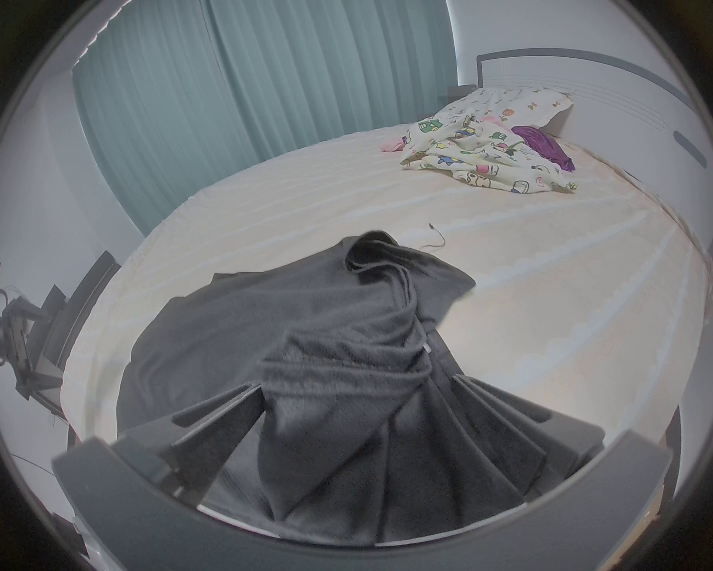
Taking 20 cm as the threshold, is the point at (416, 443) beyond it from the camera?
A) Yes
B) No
B
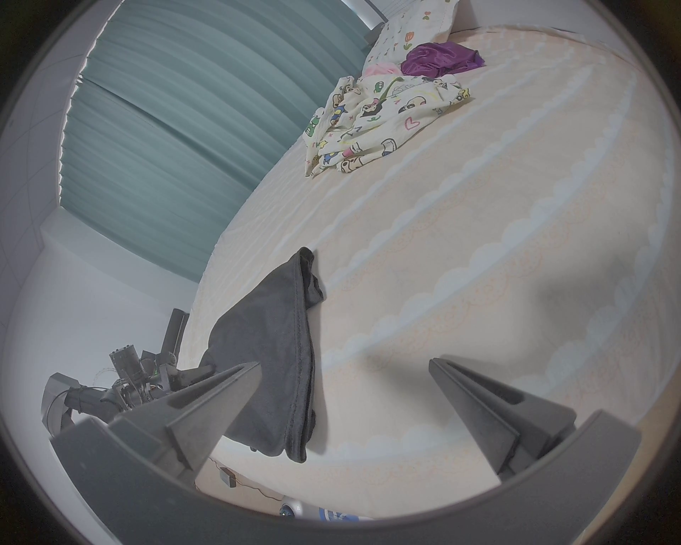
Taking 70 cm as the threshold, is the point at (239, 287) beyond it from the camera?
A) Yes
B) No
B
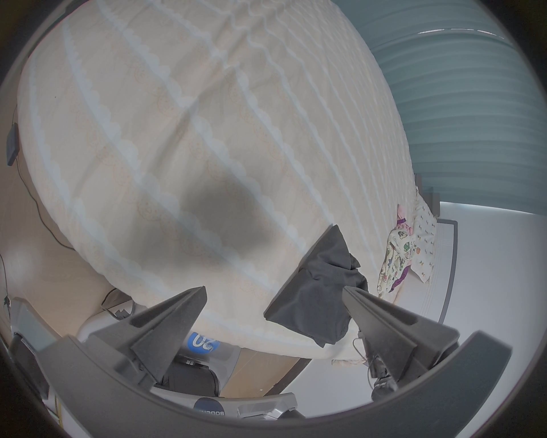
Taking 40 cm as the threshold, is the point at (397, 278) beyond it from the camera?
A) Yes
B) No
A
